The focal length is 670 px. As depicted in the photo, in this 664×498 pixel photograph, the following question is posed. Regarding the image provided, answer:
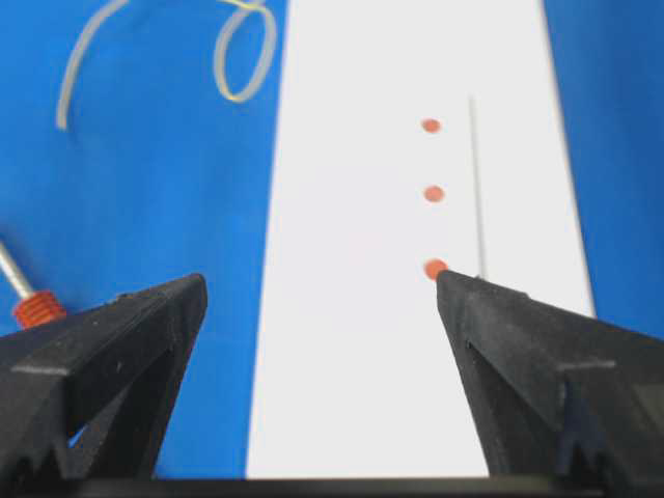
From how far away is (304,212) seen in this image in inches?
18.35

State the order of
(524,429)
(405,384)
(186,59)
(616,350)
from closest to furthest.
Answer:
(616,350) → (524,429) → (405,384) → (186,59)

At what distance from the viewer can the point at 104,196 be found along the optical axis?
0.455m

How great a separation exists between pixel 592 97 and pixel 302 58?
23.8cm

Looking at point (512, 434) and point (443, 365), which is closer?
point (512, 434)

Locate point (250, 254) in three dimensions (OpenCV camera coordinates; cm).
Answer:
(-5.1, -0.3, 44.6)

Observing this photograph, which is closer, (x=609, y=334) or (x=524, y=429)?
(x=609, y=334)

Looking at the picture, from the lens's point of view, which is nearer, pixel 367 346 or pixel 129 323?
pixel 129 323

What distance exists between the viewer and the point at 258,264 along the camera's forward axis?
0.443 metres

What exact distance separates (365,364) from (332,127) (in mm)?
187

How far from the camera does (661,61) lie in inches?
22.77

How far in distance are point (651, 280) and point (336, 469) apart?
0.848ft

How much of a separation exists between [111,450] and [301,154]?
0.389 metres

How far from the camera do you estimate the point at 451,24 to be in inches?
22.22

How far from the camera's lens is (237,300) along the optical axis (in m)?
0.429

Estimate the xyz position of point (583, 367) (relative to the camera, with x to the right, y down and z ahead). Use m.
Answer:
(0.033, 0.014, 0.087)

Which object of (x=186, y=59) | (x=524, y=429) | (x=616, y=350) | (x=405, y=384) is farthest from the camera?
(x=186, y=59)

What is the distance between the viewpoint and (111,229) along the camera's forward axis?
1.455 feet

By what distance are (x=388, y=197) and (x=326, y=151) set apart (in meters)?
0.058

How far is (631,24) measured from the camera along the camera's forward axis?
0.597 m

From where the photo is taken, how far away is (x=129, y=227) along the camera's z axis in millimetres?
445

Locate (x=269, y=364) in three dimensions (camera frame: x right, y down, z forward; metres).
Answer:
(-0.036, 0.064, 0.410)

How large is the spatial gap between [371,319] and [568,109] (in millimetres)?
252
